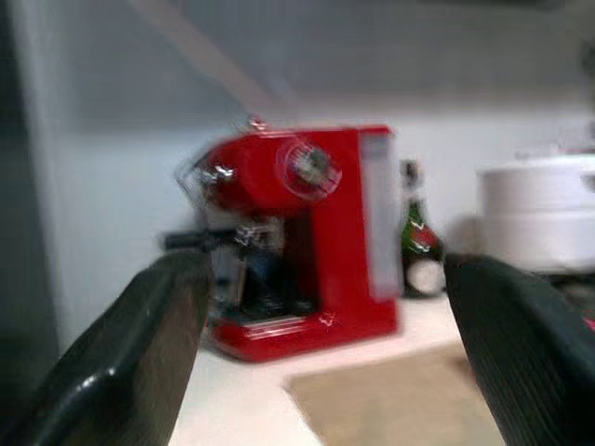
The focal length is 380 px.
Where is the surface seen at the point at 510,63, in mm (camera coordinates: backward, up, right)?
(-831, 356, 466)

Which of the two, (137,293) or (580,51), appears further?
(580,51)

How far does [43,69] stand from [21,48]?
0.044m

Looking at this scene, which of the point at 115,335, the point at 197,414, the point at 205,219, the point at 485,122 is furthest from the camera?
the point at 485,122

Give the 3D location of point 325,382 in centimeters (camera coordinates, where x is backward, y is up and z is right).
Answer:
(-37.2, -15.8, 2.4)

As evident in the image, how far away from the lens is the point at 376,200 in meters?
0.469

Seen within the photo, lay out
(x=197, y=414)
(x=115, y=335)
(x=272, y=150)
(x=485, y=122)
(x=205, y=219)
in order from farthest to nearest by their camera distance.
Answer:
(x=485, y=122) → (x=205, y=219) → (x=272, y=150) → (x=197, y=414) → (x=115, y=335)

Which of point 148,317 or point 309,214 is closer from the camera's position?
point 148,317

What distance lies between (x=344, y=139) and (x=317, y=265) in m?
0.156

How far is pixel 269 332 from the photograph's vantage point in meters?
0.438

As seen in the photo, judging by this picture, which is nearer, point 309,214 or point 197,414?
point 197,414

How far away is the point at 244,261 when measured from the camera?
45.1cm

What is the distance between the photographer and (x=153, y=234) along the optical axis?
0.597 metres

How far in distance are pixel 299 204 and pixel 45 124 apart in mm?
411

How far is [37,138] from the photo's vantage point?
54.9cm

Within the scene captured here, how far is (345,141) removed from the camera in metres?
0.453

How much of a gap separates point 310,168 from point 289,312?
0.184 metres

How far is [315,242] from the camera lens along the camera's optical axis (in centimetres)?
45.7

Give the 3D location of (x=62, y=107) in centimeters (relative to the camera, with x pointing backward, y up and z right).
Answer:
(-55.9, 17.4, -35.8)

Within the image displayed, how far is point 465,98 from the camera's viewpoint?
802 mm

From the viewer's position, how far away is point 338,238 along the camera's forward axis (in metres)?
0.458

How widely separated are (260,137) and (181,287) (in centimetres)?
37.0
